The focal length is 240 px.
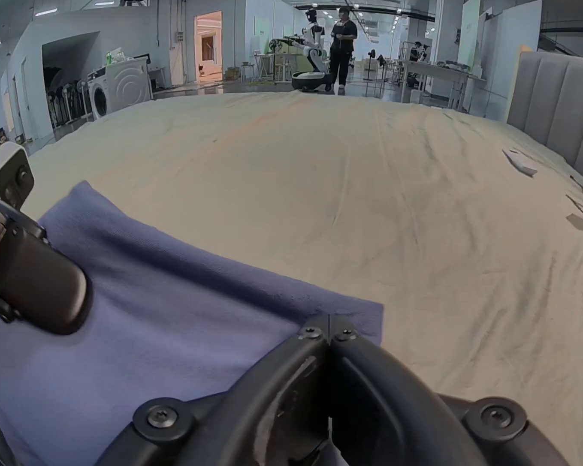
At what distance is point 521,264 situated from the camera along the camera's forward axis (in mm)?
165

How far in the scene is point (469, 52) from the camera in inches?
87.16

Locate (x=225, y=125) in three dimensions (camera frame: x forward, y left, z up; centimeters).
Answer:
(50.3, 15.5, 23.5)

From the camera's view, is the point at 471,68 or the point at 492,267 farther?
the point at 471,68

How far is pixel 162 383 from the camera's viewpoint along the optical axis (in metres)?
0.126

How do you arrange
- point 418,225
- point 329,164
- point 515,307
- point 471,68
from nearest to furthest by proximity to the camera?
point 515,307, point 418,225, point 329,164, point 471,68

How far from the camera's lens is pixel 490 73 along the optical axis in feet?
6.548

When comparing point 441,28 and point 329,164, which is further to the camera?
point 441,28

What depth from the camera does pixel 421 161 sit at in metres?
0.340

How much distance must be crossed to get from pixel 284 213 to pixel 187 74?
323.17 inches

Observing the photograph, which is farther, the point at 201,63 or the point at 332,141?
the point at 201,63

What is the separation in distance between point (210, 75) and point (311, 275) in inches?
314.37

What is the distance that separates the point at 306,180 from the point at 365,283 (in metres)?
0.162

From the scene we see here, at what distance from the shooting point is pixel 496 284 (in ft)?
0.511

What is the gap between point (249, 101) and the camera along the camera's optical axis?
2.436ft

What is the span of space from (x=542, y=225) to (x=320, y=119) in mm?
493

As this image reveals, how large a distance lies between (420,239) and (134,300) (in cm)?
25.5

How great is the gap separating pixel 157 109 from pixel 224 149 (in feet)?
2.309

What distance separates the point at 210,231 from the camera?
0.745ft

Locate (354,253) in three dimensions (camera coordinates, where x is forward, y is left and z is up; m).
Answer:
(0.199, -0.053, -0.017)

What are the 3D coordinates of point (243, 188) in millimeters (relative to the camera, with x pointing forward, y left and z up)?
(285, 57, 52)

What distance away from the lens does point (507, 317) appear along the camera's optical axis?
0.131m

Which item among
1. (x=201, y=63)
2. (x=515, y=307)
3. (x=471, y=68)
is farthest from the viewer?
(x=201, y=63)
